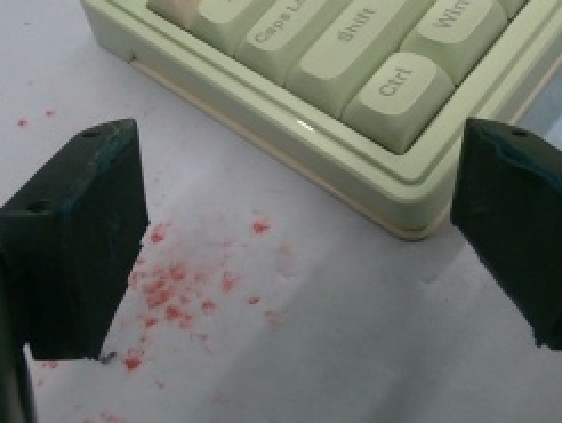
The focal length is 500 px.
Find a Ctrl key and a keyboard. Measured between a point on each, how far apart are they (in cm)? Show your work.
Ctrl key: at (394, 108), depth ≈ 11.3 cm
Keyboard: at (350, 28), depth ≈ 12.6 cm
Gap across the image ≈ 2.4 cm
Depth gap = 12.6 − 11.3 = 1.3 cm
Distance = √(gap across the image² + depth gap²) = √(2.4² + 1.3²) = 2.7 cm
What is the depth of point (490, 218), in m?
0.10
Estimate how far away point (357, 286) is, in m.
0.13
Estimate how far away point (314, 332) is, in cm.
12.4
